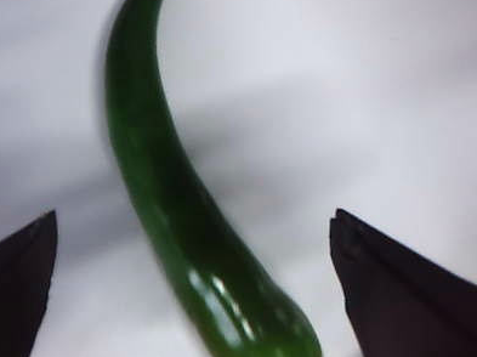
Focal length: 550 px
(1) From this vantage point, how far off is the cucumber located at 163,156, in inches? Roughly is fine. Digits only.
Solution: 7
(2) can u tell if the cucumber located at 163,156 is left or right of gripper
Solution: left
